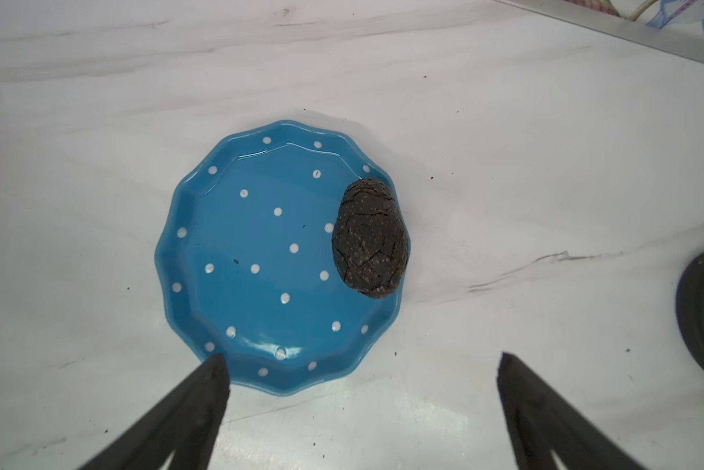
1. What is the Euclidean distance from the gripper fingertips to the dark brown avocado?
Looks like 9.9 centimeters.
